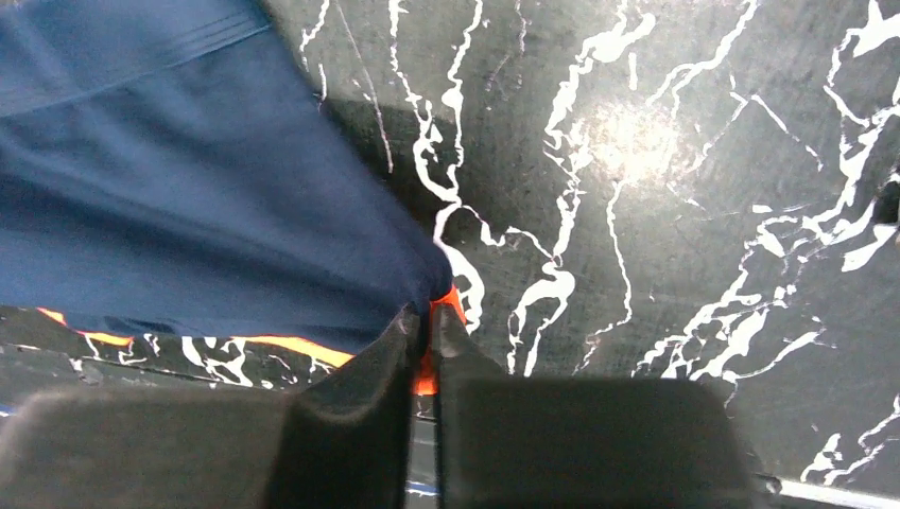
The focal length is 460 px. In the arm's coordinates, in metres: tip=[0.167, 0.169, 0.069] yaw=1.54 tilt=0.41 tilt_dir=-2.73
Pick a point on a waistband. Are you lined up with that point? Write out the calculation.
Waistband: at (80, 45)
Where the gripper would land: (455, 234)
Error right in the image ~ -0.147 m
Error up in the image ~ 0.075 m
Image right, in the arm's axes = (cos(yaw), sin(yaw)) = (cos(1.54), sin(1.54)) = (0.031, 1.000)
Image up, in the arm's axes = (-sin(yaw), cos(yaw)) = (-1.000, 0.031)
Move = error right * image right + error up * image up = -0.147 * (0.031, 1.000) + 0.075 * (-1.000, 0.031) = (-0.080, -0.145) m
Goal = tip + move = (0.167, 0.169) + (-0.080, -0.145) = (0.087, 0.024) m
Length of the move = sqrt((-0.080)**2 + (-0.145)**2) = 0.166 m
Lined up (within 0.02 m)? 0.166 >= 0.02, so no
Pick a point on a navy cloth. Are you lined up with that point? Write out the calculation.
Navy cloth: at (201, 220)
Where the gripper would land: (455, 234)
Error right in the image ~ -0.112 m
Error up in the image ~ 0.005 m
Image right, in the arm's axes = (cos(yaw), sin(yaw)) = (cos(1.54), sin(1.54)) = (0.031, 1.000)
Image up, in the arm's axes = (-sin(yaw), cos(yaw)) = (-1.000, 0.031)
Move = error right * image right + error up * image up = -0.112 * (0.031, 1.000) + 0.005 * (-1.000, 0.031) = (-0.008, -0.112) m
Goal = tip + move = (0.167, 0.169) + (-0.008, -0.112) = (0.159, 0.057) m
Length of the move = sqrt((-0.008)**2 + (-0.112)**2) = 0.112 m
Lined up (within 0.02 m)? 0.112 >= 0.02, so no
